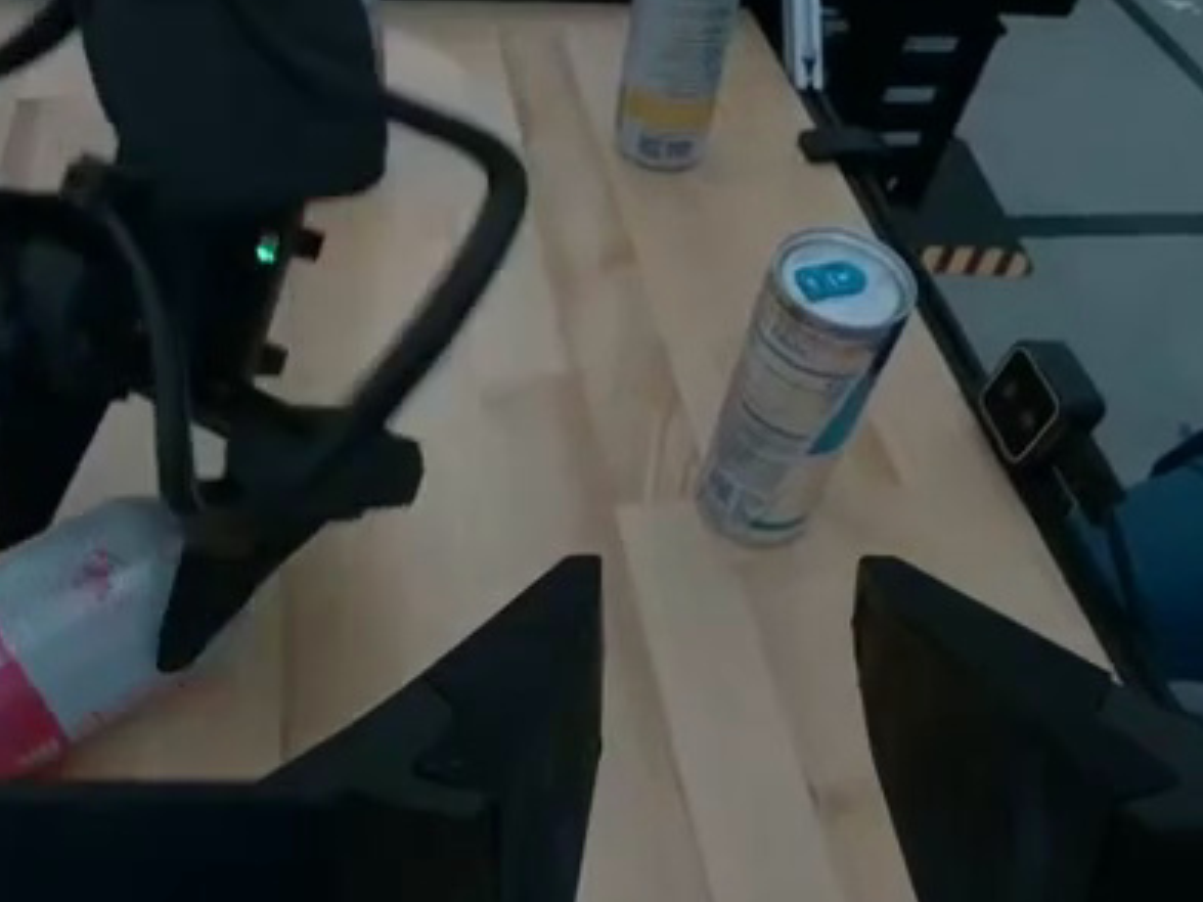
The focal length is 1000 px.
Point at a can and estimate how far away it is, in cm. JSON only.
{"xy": [836, 302], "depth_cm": 34.5}
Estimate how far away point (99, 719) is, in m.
0.327
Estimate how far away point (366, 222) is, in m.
0.535
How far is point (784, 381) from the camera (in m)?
0.363
